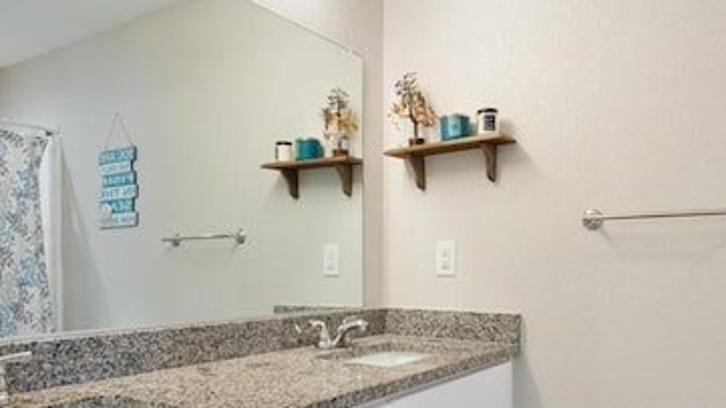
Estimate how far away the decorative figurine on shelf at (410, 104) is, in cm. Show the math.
Opposite edges: (396, 80), (427, 140)
Actual size ≈ 23.1 cm
Size in pixels = √((427 − 396)² + (140 − 80)²) = 68 px
Focal length ≈ 590 px
Distance = focal length × actual size ÷ size in pixels = 590 × 23.1 ÷ 68 = 200.4 cm
